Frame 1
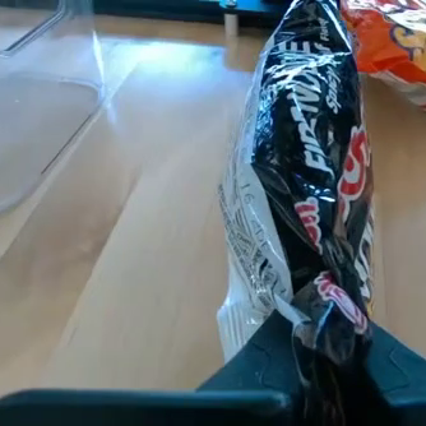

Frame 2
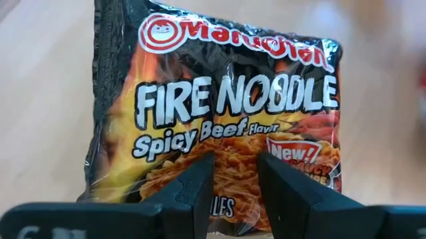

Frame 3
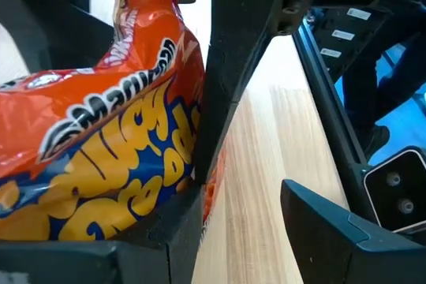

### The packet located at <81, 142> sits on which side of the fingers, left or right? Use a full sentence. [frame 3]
Relative to my fingers, the packet located at <81, 142> is on my left.

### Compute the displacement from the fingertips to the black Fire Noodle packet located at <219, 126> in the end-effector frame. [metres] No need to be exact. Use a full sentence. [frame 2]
Expressed in the hand's own frame, the displacement to the black Fire Noodle packet located at <219, 126> is 0.01 meters to the left, 0.02 meters up and 0.01 meters back.

